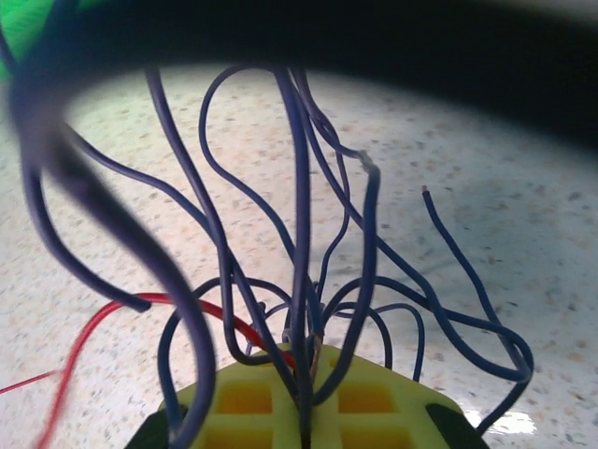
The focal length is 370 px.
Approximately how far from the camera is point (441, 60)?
0.129m

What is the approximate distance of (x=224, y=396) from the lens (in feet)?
0.223

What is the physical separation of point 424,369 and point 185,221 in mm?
131

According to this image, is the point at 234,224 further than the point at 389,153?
Yes

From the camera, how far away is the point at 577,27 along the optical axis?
0.111 metres

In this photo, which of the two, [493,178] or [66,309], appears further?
[66,309]

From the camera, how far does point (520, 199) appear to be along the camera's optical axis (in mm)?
119

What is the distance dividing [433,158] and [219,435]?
0.111 metres

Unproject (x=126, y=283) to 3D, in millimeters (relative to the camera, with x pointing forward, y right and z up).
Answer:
(211, -101, -32)

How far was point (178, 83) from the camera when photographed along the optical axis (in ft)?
0.620

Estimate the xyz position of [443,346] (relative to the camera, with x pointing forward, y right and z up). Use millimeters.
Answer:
(130, 51, -42)

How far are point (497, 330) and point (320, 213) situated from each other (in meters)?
0.077

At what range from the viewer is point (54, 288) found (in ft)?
0.807

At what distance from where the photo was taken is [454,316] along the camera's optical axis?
0.125m

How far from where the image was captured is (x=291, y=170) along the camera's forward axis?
0.520ft

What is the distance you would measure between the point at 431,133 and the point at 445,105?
0.011 m

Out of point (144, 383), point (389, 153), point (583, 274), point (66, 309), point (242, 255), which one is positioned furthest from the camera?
point (66, 309)

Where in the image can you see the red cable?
[227, 319]
